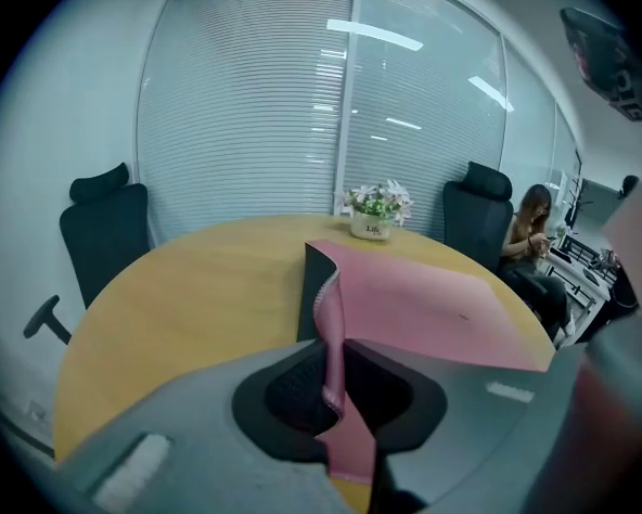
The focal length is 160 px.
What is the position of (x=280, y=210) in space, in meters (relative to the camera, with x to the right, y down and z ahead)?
(-0.201, -0.228, 0.785)

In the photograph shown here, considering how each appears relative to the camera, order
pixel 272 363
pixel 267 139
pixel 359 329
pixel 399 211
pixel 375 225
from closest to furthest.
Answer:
pixel 272 363 → pixel 359 329 → pixel 399 211 → pixel 375 225 → pixel 267 139

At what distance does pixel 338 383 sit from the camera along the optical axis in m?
0.090

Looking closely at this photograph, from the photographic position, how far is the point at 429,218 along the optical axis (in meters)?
0.847

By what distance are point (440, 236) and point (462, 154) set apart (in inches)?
20.77

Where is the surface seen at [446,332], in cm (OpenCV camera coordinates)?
(17.8, 10.7, 18.3)

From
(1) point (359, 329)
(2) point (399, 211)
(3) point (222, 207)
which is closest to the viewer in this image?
(1) point (359, 329)

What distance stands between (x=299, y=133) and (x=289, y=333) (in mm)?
774

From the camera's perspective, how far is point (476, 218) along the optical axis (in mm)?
719

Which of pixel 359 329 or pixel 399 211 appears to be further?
pixel 399 211

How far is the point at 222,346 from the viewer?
0.578 feet

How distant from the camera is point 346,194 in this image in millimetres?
536

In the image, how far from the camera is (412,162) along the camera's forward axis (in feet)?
2.296

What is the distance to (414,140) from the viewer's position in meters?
0.647

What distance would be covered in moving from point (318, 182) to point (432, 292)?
26.31 inches

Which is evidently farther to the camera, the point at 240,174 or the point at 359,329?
the point at 240,174

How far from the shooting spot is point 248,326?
209 millimetres

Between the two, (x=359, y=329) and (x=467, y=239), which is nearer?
(x=359, y=329)

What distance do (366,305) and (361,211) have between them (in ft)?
1.136

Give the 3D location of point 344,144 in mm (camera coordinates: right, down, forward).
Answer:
(99, -503, 647)

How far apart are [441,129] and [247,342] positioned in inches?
45.36

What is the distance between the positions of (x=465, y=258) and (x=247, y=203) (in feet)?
3.092

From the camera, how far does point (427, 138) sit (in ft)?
2.092
